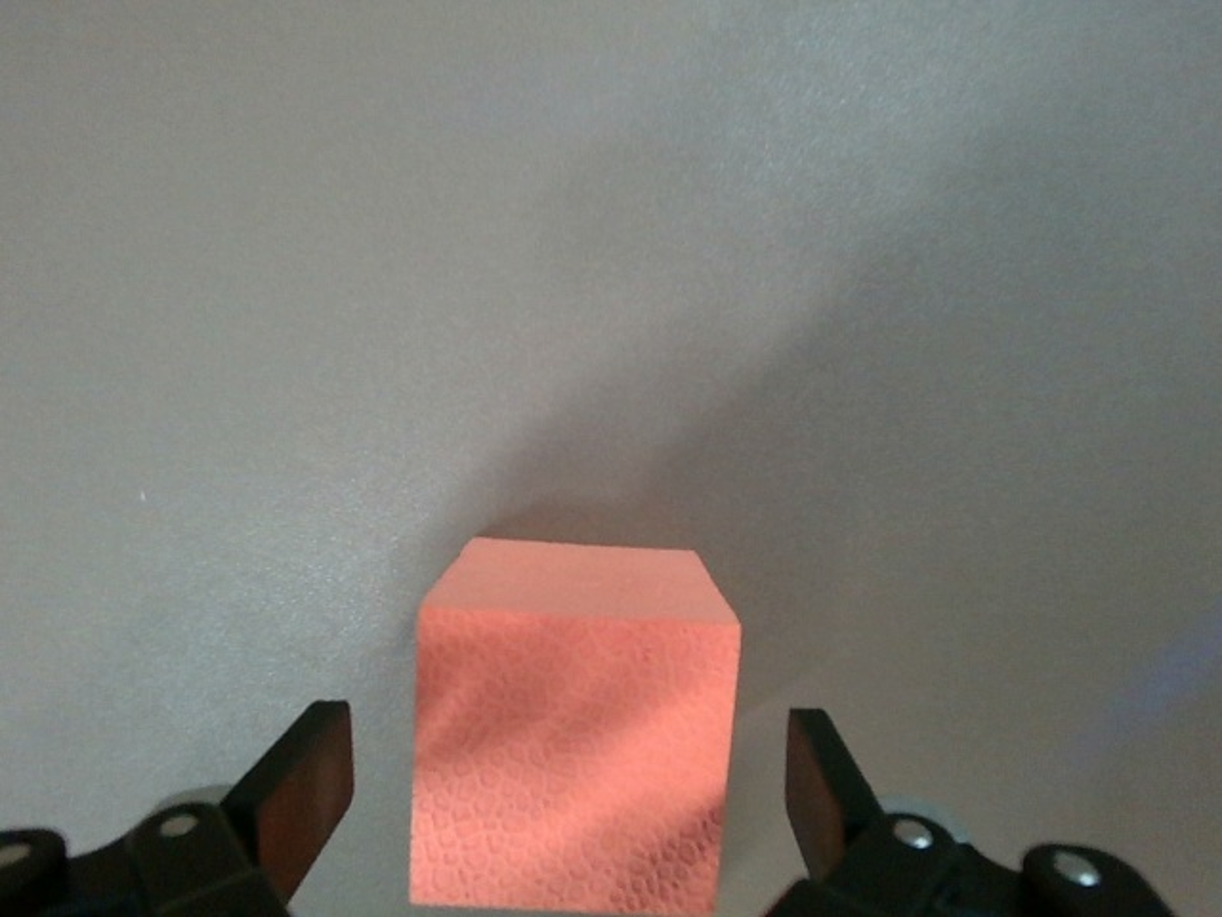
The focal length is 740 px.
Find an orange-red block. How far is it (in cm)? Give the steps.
Location: (579, 663)
Endpoints: (416, 719), (731, 734)
Size in pixels = √((731 - 416)² + (734 - 719)²) = 315 px
Actual size ≈ 5.9 cm
Depth = focal length × actual size / size in pixels = 740 × 5.9 / 315 = 13.9 cm
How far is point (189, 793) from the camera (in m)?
0.203
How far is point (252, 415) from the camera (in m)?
0.191
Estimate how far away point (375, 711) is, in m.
0.201
